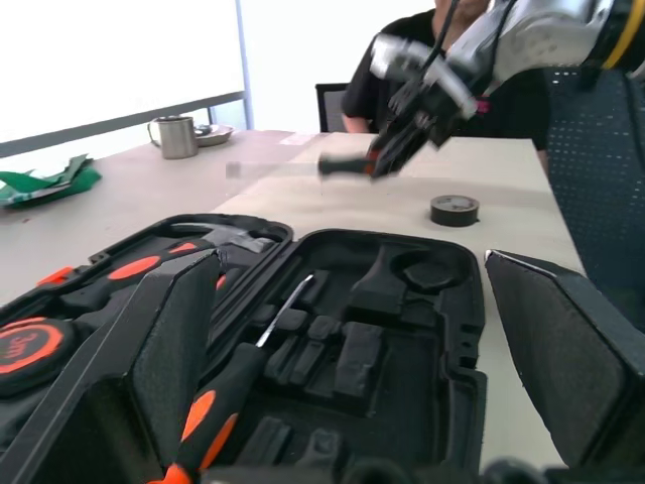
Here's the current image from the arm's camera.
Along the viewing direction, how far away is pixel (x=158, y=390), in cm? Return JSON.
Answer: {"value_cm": 6.6}
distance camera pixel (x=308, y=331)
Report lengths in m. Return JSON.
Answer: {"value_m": 0.226}
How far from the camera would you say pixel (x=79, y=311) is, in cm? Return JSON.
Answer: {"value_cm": 25.0}
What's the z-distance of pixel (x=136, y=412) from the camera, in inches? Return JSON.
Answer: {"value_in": 2.4}
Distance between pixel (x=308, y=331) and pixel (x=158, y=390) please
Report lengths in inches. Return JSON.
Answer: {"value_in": 6.4}
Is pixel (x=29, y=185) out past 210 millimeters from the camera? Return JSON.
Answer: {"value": true}
